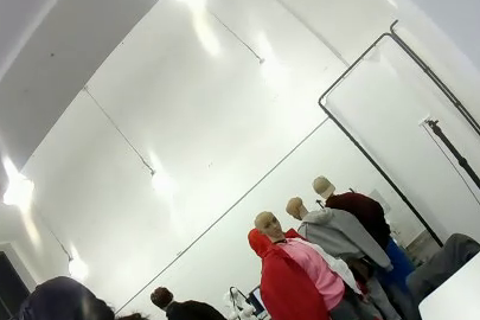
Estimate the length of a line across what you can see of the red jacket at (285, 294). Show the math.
Actual size ≈ 31.7 cm
Opposite edges: (265, 306), (311, 280)
Size in the image = sqrt((311 - 265)^2 + (306 - 280)^2) = 53 px
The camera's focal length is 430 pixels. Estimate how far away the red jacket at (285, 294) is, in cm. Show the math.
Distance = focal length * actual size / size in the image = 430 * 31.7 / 53 = 257.2 cm
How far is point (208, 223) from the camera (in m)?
6.52
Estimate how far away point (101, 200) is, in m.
6.92
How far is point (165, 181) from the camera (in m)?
6.58
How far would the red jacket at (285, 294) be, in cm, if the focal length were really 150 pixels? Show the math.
Distance = focal length * actual size / size in the image = 150 * 31.7 / 53 = 89.7 cm
